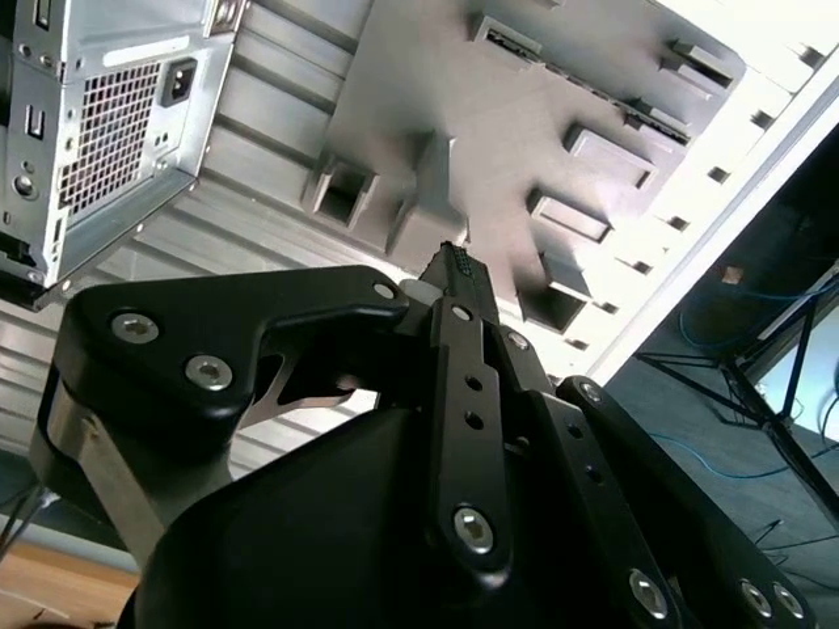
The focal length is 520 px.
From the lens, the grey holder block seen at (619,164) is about 0.33m away.
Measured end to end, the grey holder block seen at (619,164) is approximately 0.06m.
